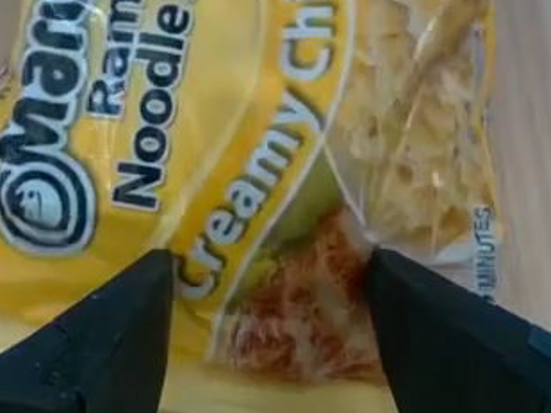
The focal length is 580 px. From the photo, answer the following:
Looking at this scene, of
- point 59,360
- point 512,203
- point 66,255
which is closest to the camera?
point 59,360

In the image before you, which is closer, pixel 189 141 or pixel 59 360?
pixel 59 360

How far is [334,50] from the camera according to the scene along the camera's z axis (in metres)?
0.114

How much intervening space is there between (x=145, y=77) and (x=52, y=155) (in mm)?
23

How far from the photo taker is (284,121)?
0.111 m

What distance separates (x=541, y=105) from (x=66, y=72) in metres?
0.125

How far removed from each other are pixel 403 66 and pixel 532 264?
0.061 metres

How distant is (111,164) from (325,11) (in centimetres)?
5.2

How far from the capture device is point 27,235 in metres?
0.103

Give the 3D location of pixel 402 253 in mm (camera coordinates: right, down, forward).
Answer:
(25, 9, 118)

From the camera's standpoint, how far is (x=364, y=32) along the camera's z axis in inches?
4.57

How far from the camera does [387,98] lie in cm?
11.6

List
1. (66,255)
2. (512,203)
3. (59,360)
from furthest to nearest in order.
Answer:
(512,203), (66,255), (59,360)

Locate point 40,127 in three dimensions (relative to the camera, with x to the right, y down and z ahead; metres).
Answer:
(-0.045, -0.015, 0.105)

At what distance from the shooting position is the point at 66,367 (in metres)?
0.062

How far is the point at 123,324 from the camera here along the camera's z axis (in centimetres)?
7.3

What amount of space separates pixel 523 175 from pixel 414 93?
0.052 m

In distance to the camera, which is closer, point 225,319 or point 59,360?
point 59,360

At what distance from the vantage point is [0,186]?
10.3cm

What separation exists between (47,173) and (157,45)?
33 millimetres

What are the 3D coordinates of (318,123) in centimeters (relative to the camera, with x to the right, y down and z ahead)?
(0.8, -1.6, 11.2)

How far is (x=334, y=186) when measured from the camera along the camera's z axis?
4.42 inches

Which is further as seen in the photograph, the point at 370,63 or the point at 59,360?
the point at 370,63
